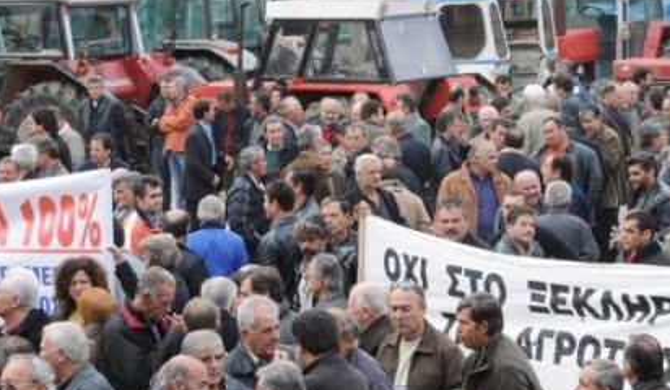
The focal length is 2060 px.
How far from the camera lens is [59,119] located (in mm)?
18323

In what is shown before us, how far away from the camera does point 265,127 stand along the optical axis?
16514 mm

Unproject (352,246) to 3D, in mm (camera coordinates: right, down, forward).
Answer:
(102, 305, 12254)

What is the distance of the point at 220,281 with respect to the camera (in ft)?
33.5

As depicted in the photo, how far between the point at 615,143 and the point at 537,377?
6787 millimetres

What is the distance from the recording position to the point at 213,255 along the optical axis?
12149mm

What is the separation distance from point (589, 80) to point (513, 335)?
17999mm

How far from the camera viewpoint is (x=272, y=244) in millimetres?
12203

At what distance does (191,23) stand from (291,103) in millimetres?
11552

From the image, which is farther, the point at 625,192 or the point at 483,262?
the point at 625,192

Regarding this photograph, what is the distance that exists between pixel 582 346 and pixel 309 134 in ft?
15.8

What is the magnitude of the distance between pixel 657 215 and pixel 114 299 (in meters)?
4.21

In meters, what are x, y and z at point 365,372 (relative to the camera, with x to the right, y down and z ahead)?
(0.13, 0.79, 9.13)

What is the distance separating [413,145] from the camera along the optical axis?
16.1m

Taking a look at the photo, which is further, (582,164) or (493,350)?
(582,164)

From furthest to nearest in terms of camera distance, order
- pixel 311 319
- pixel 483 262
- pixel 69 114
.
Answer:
pixel 69 114 > pixel 483 262 > pixel 311 319

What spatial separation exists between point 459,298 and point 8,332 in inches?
94.7

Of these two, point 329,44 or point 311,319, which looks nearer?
point 311,319

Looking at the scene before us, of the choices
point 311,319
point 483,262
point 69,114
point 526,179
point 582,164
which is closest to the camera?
point 311,319

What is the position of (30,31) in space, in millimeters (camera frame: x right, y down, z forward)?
(-3576, -1918, 24247)

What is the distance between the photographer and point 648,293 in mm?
10197

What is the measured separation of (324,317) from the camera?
8.85 metres

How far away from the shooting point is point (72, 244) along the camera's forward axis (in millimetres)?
11572
